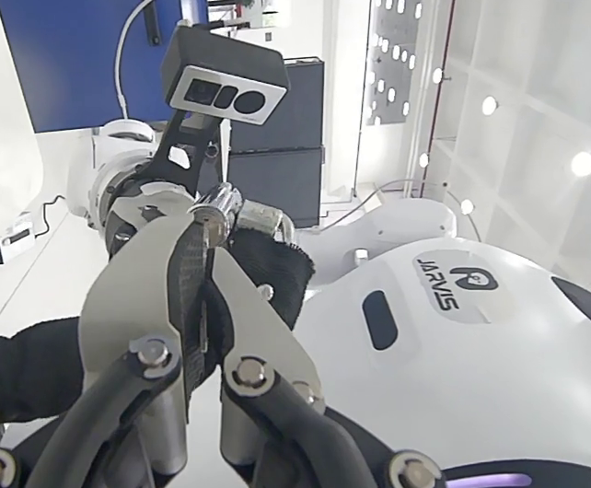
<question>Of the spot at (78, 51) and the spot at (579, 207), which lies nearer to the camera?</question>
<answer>The spot at (78, 51)</answer>
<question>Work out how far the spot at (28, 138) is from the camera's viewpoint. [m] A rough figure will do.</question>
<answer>0.57 m</answer>
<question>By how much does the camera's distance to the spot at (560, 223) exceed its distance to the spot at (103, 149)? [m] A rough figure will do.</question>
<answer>5.05 m</answer>
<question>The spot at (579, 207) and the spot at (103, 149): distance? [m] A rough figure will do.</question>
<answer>5.74 m</answer>
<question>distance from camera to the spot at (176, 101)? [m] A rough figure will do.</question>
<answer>0.24 m</answer>
